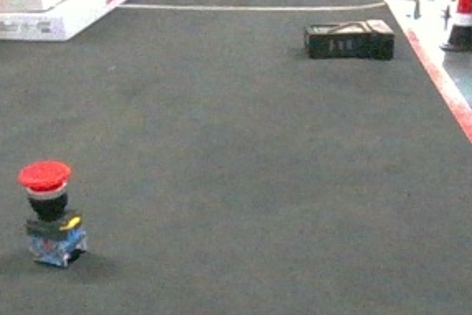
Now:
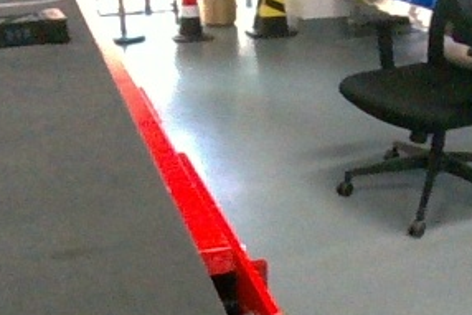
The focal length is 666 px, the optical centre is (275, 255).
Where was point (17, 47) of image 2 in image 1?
[337, 59]
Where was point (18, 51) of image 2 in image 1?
[340, 65]
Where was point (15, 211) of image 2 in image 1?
[371, 285]
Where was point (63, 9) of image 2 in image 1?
[383, 20]
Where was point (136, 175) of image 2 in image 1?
out of view
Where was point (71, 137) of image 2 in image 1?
[417, 185]
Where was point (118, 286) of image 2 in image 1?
out of view
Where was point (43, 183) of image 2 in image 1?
[396, 248]
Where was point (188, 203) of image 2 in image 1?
out of view
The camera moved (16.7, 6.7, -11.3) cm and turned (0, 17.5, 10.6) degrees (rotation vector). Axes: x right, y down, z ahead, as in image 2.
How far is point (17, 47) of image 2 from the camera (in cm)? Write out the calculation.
In image 1: (337, 59)
Lens distortion: small
Without the rotation = (337, 59) rotated by (0, -17.5, -10.6) degrees = (94, 65)
Parallax in x = 94 − 17 = 77 px
Pixels from centre = 94 − 275 = -181 px
Depth = (focal length × move right − pixels from centre × move ahead) / parallax = (666 × 16.7 − (-181) × (-11.3)) / 77 = (11122.2 − 2045.3) / 77 = 9076.9 / 77 = 117.9 cm
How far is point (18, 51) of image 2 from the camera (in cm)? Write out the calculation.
In image 1: (340, 65)
Lens distortion: small
Without the rotation = (340, 65) rotated by (0, -17.5, -10.6) degrees = (98, 70)
Parallax in x = 98 − 18 = 80 px
Pixels from centre = 98 − 275 = -177 px
Depth = (focal length × move right − pixels from centre × move ahead) / parallax = (666 × 16.7 − (-177) × (-11.3)) / 80 = (11122.2 − 2000.1) / 80 = 9122.1 / 80 = 114.0 cm
